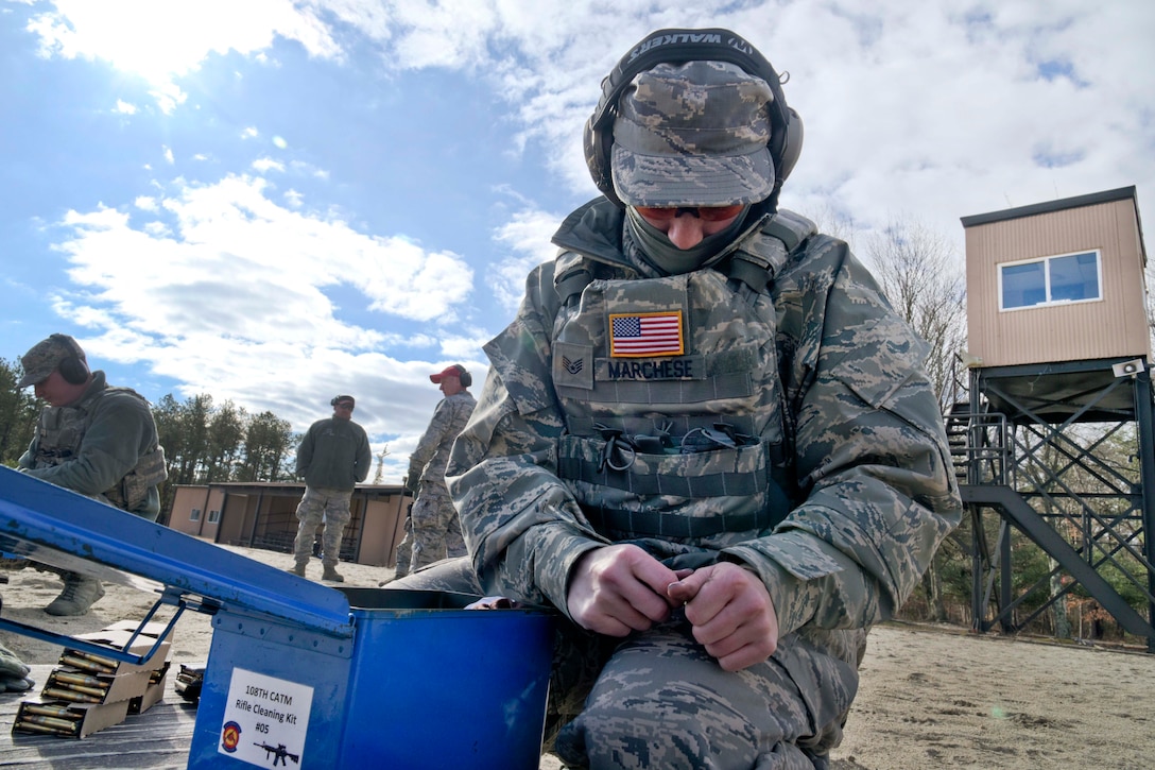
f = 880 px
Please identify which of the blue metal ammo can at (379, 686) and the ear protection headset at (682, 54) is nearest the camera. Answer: the blue metal ammo can
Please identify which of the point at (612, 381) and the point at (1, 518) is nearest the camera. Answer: the point at (1, 518)
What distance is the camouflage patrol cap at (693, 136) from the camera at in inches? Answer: 36.0 inches
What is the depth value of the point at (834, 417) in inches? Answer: 33.9 inches
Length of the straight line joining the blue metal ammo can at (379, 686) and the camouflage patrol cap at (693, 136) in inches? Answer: 24.0 inches
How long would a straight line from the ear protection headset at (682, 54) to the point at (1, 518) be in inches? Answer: 30.2 inches
